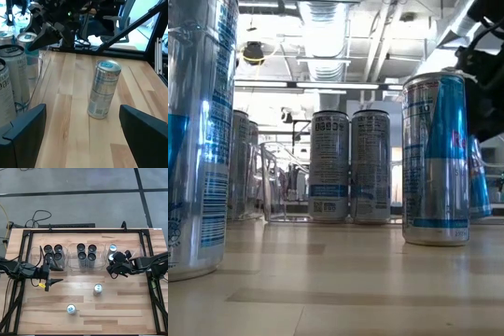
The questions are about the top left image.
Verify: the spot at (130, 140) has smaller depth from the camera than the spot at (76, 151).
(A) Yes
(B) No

A

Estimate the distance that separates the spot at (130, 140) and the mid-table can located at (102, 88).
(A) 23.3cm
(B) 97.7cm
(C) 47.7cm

A

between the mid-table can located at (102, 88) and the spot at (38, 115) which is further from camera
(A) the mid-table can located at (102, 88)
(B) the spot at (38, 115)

A

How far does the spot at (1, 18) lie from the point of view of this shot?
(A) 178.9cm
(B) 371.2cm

B

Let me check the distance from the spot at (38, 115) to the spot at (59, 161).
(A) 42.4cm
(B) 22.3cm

B

